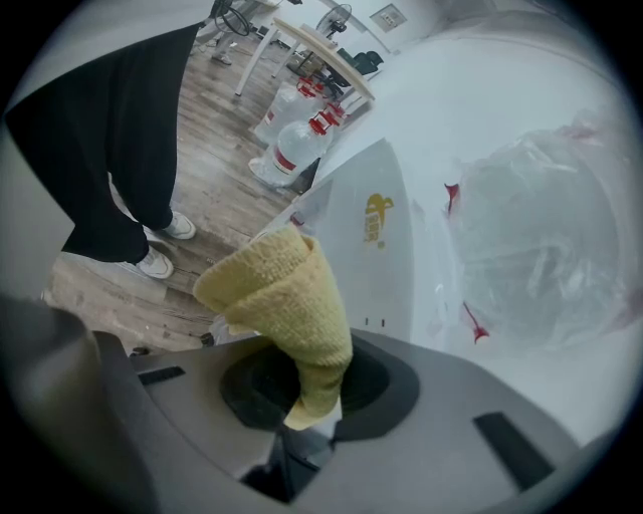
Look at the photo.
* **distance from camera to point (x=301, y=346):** 6.4 cm.
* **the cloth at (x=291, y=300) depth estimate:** 6.2 cm.
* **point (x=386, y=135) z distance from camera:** 65.8 cm.
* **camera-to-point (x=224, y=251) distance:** 71.2 cm.
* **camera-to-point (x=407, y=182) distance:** 45.4 cm.
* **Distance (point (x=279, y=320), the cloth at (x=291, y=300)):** 1.1 cm.
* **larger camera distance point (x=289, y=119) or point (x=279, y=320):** Point (x=289, y=119).
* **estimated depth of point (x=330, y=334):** 6.7 cm.
